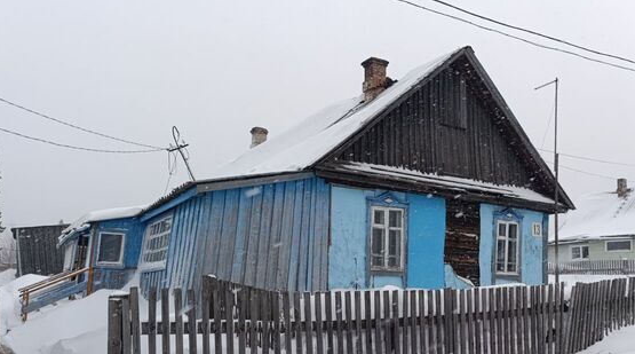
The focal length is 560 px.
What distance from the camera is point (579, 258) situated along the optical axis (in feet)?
133

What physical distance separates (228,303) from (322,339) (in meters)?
1.37

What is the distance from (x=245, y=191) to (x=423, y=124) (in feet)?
14.9

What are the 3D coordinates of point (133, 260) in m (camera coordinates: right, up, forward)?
(-6.60, -2.99, 19.82)

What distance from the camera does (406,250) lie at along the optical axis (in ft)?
39.8

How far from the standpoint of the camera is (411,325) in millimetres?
7990

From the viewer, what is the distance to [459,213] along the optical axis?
13.4 metres

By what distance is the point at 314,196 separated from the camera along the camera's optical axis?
36.7 feet

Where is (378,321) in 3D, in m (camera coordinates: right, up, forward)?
(0.83, -1.97, 7.63)

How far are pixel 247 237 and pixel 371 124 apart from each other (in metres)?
3.70

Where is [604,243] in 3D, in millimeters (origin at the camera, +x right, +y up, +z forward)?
(19871, -4593, 38948)

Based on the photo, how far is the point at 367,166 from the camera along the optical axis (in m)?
11.8

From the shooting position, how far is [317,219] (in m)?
11.0

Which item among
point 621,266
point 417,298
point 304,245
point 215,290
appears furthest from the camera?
point 621,266

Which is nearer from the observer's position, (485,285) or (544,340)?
(544,340)

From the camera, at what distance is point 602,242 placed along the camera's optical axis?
128 ft

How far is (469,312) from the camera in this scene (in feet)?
28.0

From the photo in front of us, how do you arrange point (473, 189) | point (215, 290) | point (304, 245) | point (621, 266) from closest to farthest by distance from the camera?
point (215, 290) < point (304, 245) < point (473, 189) < point (621, 266)

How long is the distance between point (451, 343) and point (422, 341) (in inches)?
22.0

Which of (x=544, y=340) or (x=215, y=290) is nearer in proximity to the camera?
(x=215, y=290)

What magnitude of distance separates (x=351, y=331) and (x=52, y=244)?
107 feet

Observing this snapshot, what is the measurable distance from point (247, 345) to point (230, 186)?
6.16 meters

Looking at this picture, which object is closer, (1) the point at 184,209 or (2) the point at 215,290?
(2) the point at 215,290
